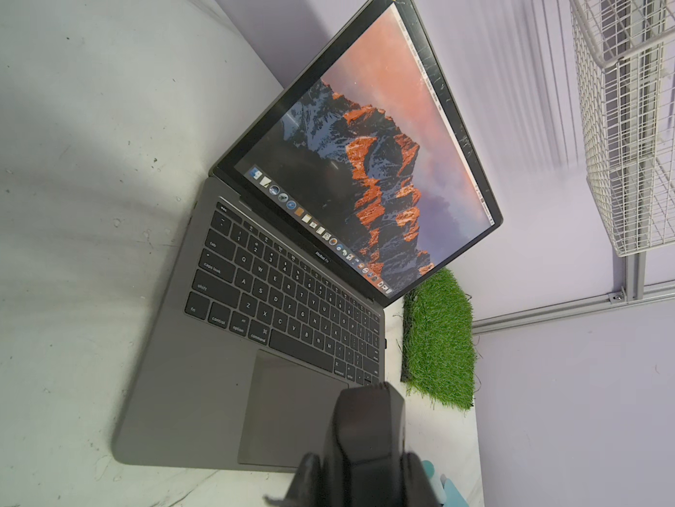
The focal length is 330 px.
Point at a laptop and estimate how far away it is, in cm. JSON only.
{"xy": [347, 199], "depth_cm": 34.6}
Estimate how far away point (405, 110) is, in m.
0.295
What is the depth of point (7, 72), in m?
0.192
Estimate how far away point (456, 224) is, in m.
0.420
